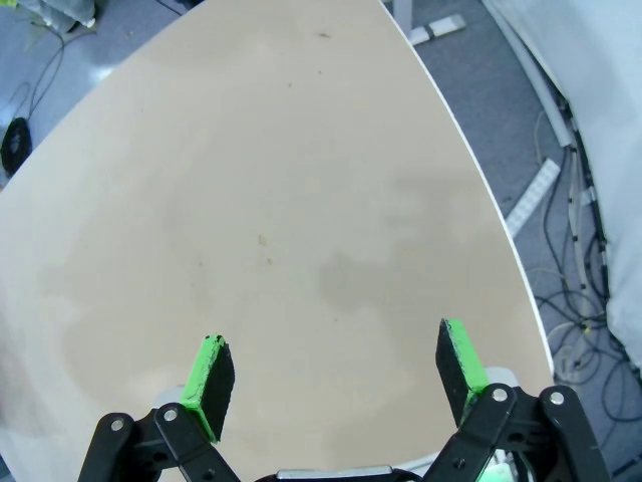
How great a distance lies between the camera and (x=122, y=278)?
0.469m

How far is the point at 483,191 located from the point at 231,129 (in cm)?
28.0

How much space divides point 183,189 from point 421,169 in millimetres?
282

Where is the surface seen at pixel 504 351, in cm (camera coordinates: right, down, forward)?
(17.2, 9.0, 29.4)

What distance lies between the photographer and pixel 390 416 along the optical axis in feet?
1.092

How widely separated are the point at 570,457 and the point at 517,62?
4.706ft

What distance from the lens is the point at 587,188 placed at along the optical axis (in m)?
1.026

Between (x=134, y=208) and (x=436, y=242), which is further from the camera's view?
(x=134, y=208)

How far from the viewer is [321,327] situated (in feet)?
1.181

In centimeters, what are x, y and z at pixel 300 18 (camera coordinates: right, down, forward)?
(-1.7, -27.0, 36.5)

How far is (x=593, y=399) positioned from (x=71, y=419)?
1.570 m

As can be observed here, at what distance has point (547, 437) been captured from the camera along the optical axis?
0.078 m

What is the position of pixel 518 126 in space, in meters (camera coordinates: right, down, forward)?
(0.713, -0.442, 1.098)

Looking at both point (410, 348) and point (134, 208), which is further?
point (134, 208)

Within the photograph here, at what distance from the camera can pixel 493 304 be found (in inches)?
11.78

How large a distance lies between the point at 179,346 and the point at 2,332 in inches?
23.22

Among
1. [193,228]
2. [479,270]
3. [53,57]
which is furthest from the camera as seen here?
[53,57]

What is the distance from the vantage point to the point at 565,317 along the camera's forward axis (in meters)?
1.055

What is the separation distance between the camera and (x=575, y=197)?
3.423 feet

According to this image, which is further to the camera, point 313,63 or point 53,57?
point 53,57

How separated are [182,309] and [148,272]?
0.073 m

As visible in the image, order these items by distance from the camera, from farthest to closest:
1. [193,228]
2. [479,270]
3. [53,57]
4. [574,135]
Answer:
1. [53,57]
2. [574,135]
3. [193,228]
4. [479,270]

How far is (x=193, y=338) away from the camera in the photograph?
414mm
